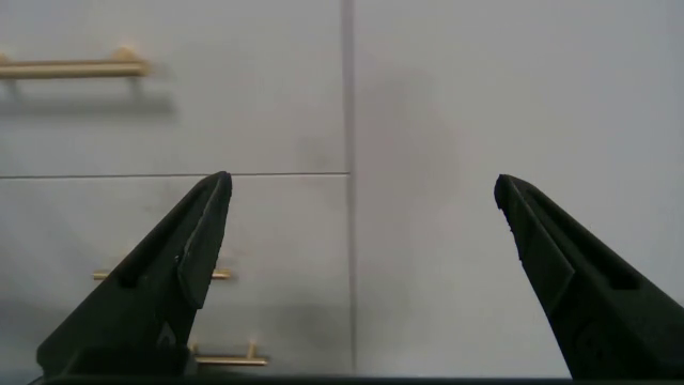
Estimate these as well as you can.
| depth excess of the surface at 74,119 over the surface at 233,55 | 36mm. |
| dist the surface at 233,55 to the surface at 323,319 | 387mm. |
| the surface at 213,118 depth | 269mm. |
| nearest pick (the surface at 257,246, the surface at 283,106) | The surface at 283,106. |
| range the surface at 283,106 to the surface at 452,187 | 165mm. |
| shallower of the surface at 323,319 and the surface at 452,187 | The surface at 452,187. |
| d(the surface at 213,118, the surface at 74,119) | 109mm. |
